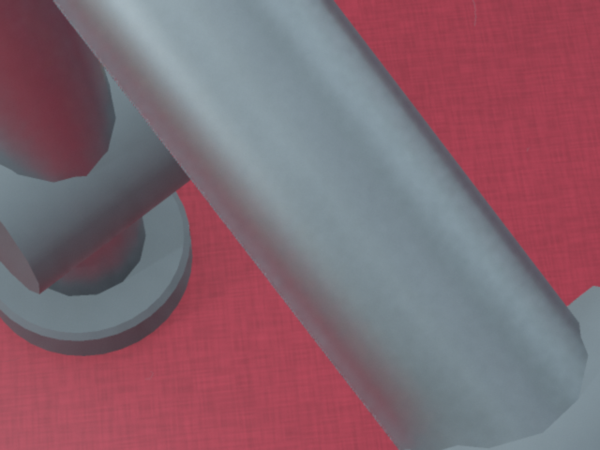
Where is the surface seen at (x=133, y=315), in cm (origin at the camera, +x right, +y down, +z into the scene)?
(-10.9, 5.9, 101.0)

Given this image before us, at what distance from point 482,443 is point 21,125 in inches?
15.07

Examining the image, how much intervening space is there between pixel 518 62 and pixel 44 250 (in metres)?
0.420

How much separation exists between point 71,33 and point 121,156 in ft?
0.355

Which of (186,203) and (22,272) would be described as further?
(186,203)

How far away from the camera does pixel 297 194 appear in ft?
1.789

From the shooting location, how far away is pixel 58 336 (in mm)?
1006

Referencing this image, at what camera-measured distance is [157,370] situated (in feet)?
3.381

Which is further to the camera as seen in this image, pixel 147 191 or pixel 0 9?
pixel 147 191

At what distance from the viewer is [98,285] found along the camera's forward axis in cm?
100.7

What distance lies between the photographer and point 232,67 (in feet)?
1.778

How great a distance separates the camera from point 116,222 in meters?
0.919

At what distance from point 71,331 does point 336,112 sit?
49.9 centimetres

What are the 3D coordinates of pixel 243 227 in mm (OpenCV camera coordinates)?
(-21, 1, 565)

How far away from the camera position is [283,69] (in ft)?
1.782

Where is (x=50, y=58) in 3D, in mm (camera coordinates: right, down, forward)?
(-130, -87, 805)

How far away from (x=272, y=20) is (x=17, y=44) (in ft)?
0.904

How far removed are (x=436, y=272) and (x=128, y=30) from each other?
0.139 meters

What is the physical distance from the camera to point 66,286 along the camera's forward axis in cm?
100.2

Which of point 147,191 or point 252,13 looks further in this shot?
point 147,191

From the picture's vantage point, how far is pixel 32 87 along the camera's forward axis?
815 mm

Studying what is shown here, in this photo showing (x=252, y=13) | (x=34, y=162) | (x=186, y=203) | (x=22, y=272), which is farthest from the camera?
(x=186, y=203)

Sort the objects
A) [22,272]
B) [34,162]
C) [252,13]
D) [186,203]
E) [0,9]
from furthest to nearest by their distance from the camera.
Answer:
[186,203]
[22,272]
[34,162]
[0,9]
[252,13]
